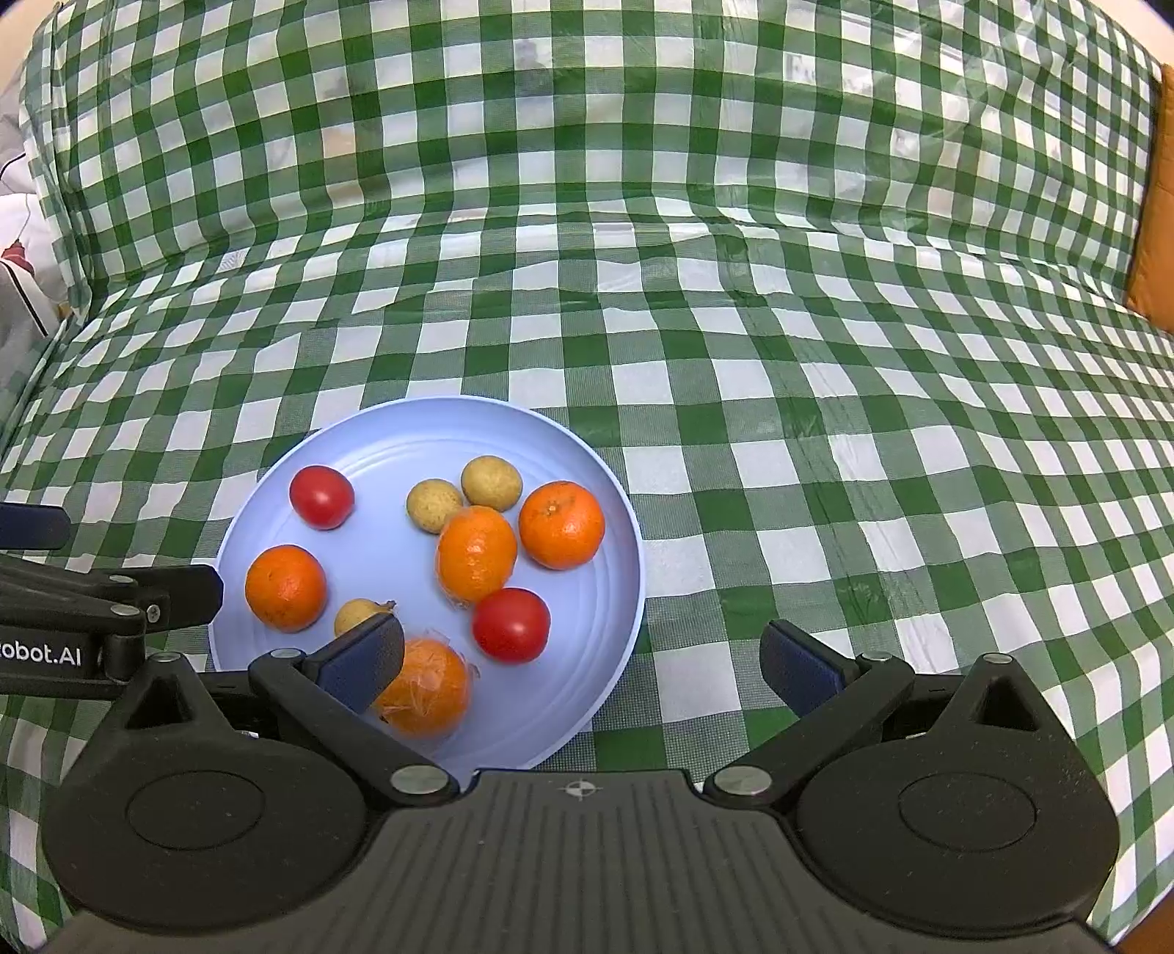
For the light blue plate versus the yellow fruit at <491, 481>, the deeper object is the yellow fruit.
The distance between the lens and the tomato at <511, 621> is eight inches.
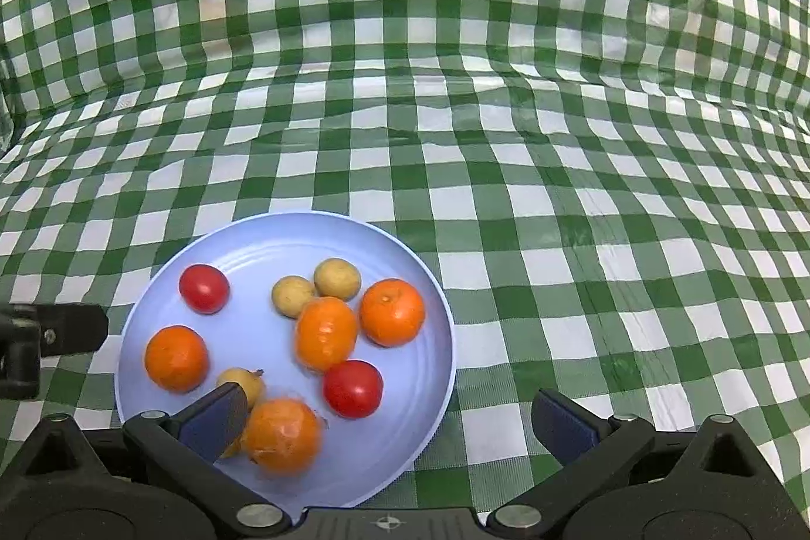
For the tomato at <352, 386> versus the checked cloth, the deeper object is the checked cloth.
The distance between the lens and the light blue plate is eight inches.
